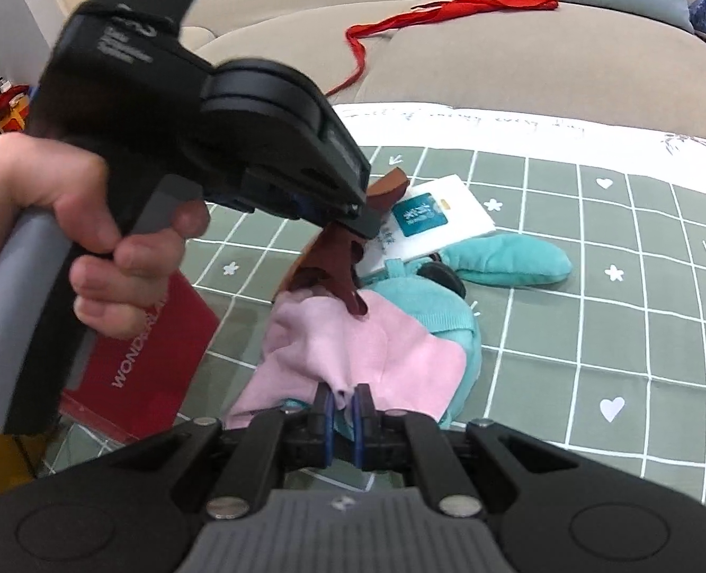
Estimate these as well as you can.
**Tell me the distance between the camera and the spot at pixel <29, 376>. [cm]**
About 9.4 cm.

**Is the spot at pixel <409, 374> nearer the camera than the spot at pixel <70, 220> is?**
No.

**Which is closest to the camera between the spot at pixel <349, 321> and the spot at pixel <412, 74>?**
The spot at pixel <349, 321>.

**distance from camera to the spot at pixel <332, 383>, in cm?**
About 12.6 cm.

